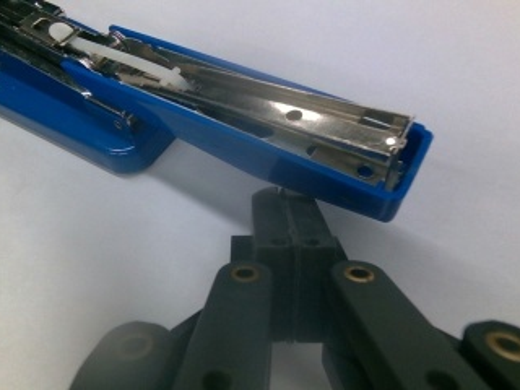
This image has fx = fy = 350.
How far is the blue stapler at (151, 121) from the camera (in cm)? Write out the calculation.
Actual size ≈ 4.5 cm
Endpoints: (136, 170), (175, 46)
Size in the image = √((175 − 136)² + (170 − 46)²) = 130 px
Depth = focal length × actual size ÷ size in the image = 350 × 4.5 ÷ 130 = 12.1 cm
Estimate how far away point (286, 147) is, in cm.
9.3
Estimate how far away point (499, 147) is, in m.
0.13
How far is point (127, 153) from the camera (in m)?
0.12
